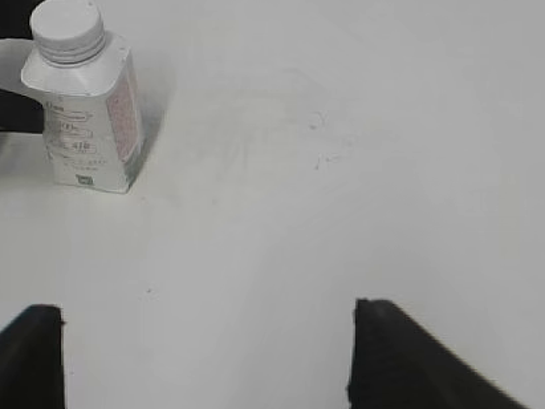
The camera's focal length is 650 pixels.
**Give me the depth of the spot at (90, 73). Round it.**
About 36 centimetres.

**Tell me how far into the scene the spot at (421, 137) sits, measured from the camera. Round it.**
About 47 centimetres.

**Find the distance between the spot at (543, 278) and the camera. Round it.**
About 40 centimetres.

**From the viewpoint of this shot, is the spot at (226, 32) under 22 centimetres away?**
No.

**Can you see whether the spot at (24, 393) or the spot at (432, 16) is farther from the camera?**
The spot at (432, 16).

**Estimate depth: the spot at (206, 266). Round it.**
About 40 centimetres.

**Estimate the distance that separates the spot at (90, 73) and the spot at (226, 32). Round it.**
About 20 centimetres.

